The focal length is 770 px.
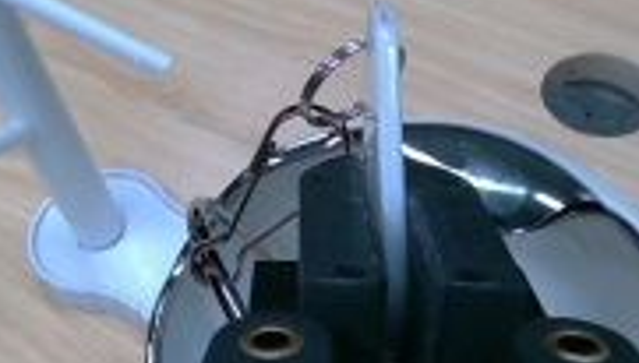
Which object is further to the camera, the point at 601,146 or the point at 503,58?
the point at 503,58

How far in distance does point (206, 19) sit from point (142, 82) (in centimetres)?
4.9

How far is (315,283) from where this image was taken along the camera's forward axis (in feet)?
0.267

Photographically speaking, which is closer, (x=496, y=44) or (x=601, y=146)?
(x=601, y=146)

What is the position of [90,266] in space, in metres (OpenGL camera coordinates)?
(-0.088, -0.033, -0.294)

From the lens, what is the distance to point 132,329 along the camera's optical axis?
291mm

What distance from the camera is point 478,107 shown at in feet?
1.111

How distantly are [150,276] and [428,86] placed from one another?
0.151 meters

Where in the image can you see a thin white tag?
[383, 128]

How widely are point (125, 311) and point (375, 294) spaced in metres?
0.223

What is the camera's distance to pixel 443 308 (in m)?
0.078

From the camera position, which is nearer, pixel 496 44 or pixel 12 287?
pixel 12 287

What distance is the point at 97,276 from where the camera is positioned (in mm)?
291

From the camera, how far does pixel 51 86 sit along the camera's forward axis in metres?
0.244

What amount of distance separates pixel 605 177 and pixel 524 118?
44 mm

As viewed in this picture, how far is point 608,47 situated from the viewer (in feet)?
1.147

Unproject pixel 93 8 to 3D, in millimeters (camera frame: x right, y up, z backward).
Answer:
(-120, 91, -407)

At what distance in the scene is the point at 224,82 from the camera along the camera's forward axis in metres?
0.364
